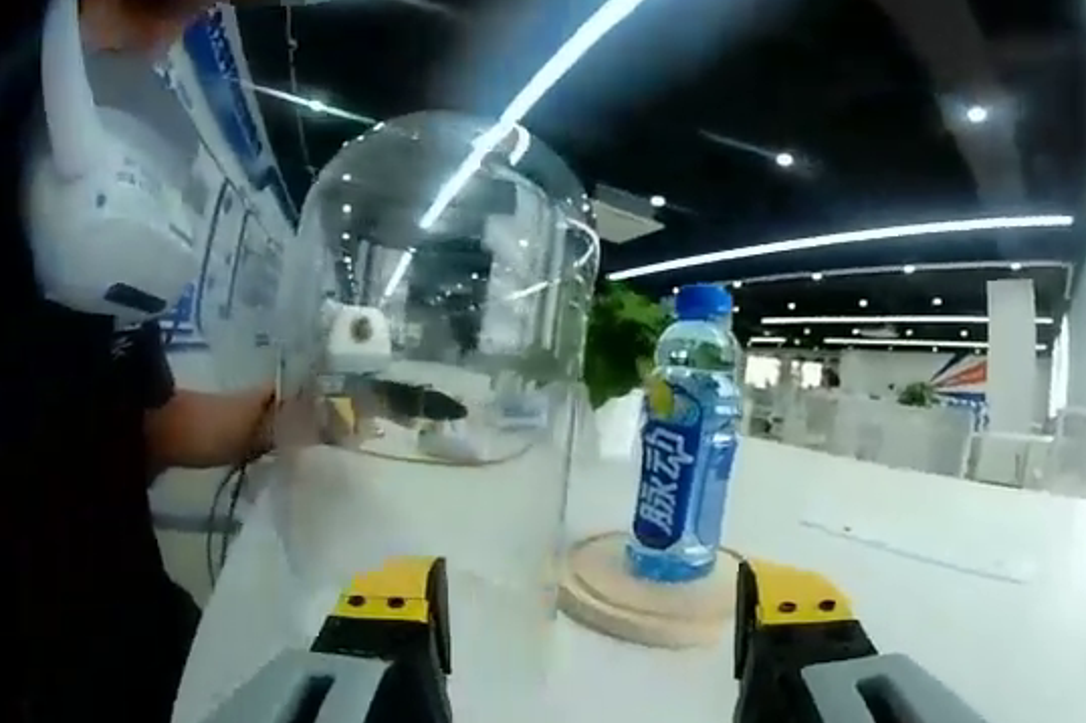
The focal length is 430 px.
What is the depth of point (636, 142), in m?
3.170
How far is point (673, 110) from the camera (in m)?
2.694
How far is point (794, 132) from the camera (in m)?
2.596
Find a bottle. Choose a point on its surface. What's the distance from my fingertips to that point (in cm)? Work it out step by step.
Where the fingertips would meet: at (630, 532), depth ≈ 12.8 cm
Bottle: at (691, 390), depth ≈ 26.7 cm
Ahead = object depth - fingertip depth = 26.7 - 12.8 = 13.9 cm
Right of the fingertips ≈ 5.0 cm
Down from the fingertips ≈ -3.4 cm
Total distance = √(ahead² + right² + down²) = √(13.9² + 5.0² + (-3.4)²) = 15.2 cm
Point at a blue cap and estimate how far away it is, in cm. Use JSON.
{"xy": [701, 303], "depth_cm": 28.3}
